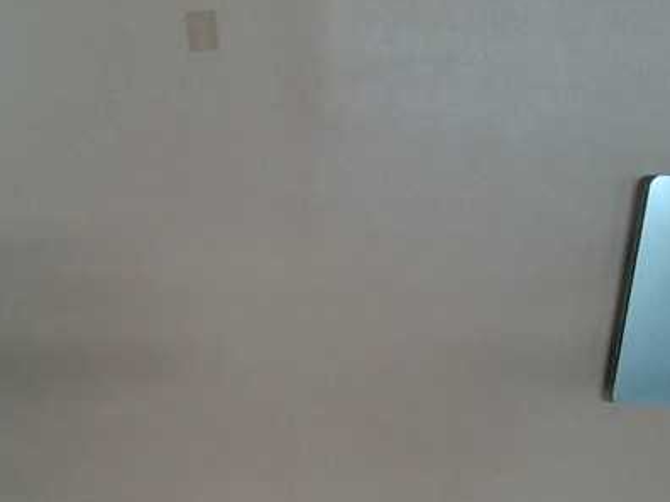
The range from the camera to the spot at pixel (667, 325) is 0.625 m.
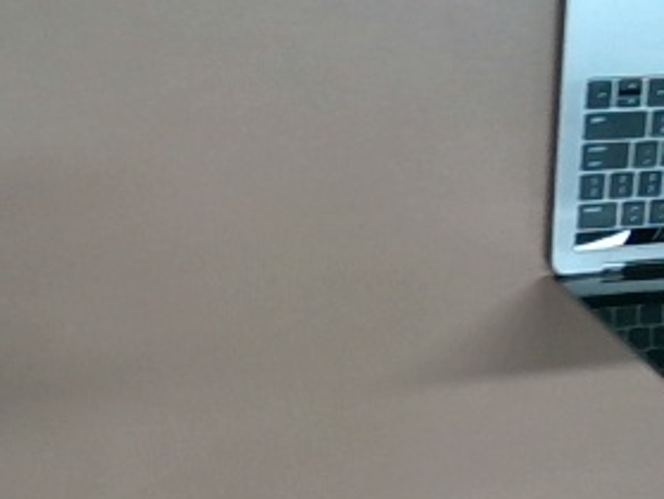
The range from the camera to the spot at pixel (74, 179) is 0.519 m.
